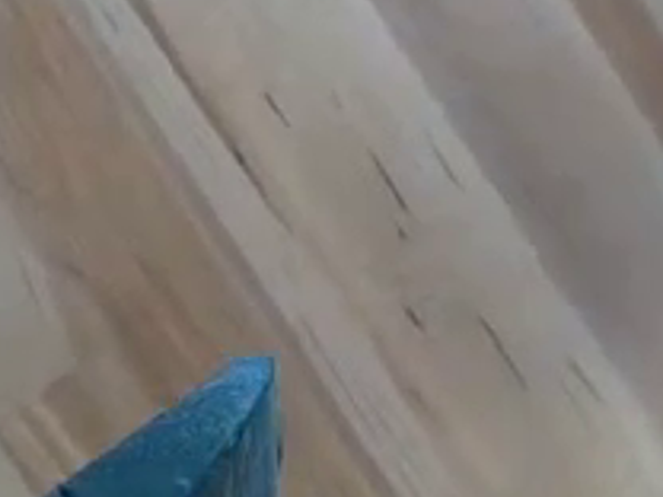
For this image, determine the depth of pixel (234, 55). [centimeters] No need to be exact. 22
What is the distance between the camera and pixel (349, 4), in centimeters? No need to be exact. 23
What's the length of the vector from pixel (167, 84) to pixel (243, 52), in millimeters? 18
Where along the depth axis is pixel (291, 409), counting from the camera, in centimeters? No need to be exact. 22
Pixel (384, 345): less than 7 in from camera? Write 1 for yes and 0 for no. 0
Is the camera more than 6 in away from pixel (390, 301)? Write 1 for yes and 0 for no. 1
